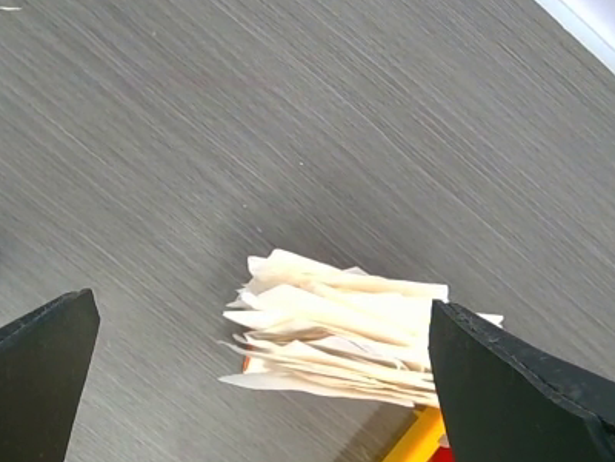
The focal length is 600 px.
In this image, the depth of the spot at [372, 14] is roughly 51.9cm.
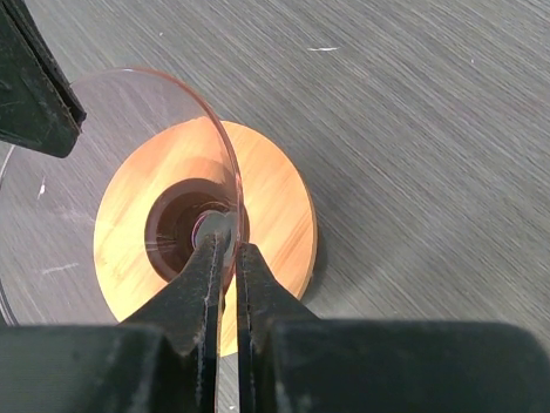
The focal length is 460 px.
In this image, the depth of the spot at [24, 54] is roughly 14.8cm.
